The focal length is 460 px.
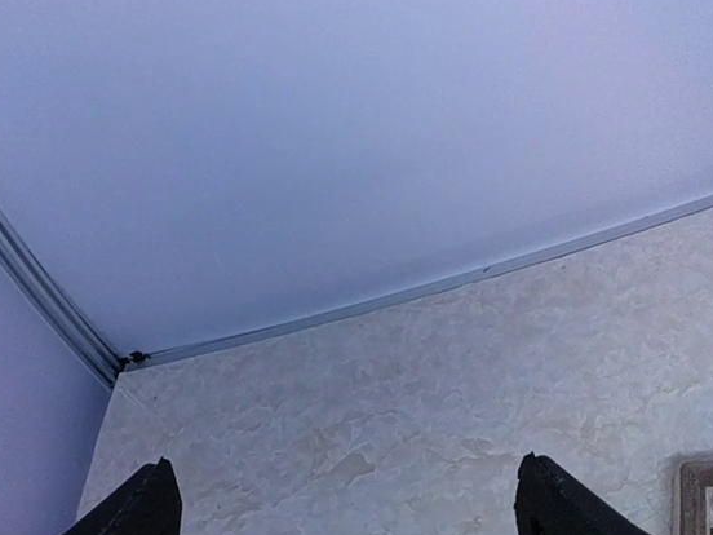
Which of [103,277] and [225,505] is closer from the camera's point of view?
[225,505]

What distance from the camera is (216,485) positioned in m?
0.40

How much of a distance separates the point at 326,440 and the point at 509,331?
0.21 meters

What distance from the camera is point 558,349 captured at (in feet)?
1.35

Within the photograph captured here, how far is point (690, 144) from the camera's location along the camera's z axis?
18.46 inches

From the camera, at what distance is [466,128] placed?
450mm

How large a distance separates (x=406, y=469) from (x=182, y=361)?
337 mm

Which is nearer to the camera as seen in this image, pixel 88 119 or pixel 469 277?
pixel 88 119

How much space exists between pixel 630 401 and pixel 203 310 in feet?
1.66

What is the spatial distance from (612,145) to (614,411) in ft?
1.00

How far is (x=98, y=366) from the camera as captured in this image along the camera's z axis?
1.955ft

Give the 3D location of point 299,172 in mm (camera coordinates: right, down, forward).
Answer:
(-60, -99, 468)

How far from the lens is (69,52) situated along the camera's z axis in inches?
14.08

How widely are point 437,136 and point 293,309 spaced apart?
11.12 inches

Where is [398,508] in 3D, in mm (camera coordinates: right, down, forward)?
(36, 199, 342)

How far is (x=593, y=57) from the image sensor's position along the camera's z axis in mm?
404

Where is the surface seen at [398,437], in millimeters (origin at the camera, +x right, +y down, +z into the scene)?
(39, 155, 396)

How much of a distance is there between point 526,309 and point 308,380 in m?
0.25

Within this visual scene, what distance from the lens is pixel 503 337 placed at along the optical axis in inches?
17.54

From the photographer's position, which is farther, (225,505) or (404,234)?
(404,234)

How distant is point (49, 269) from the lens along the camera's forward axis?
516mm
